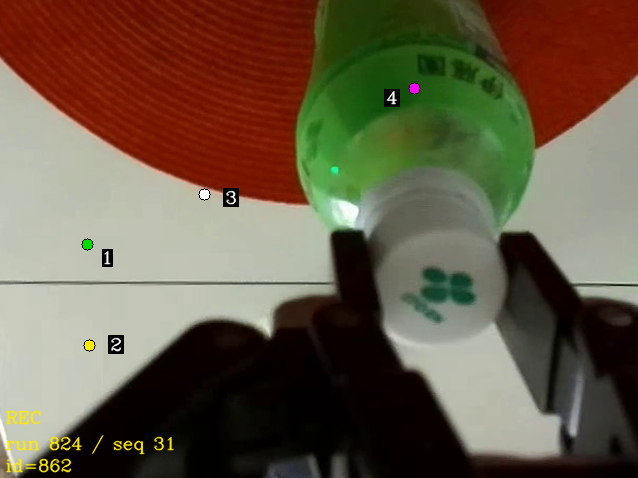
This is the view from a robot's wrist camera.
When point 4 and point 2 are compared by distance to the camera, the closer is point 4.
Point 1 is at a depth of 0.42 m.
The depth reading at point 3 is 0.40 m.
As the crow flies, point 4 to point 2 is 0.32 m.
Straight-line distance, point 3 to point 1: 0.08 m.
